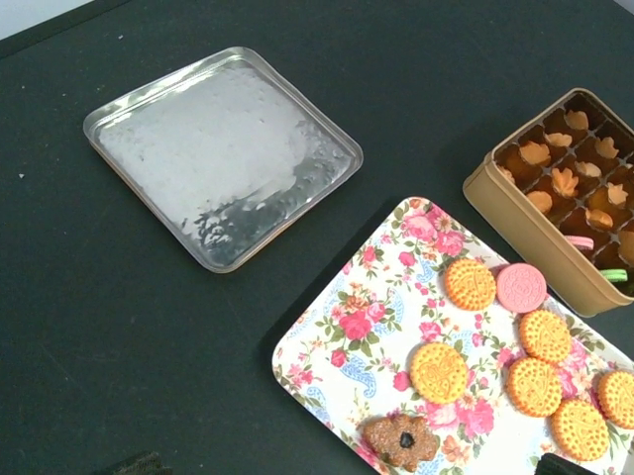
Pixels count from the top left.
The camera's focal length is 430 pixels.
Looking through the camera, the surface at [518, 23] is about 0.561 meters away.
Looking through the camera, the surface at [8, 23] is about 0.420 meters away.
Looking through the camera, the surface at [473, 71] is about 0.506 meters away.
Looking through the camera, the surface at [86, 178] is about 0.371 meters away.
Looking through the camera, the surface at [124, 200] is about 0.368 meters away.
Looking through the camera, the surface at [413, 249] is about 0.389 meters away.
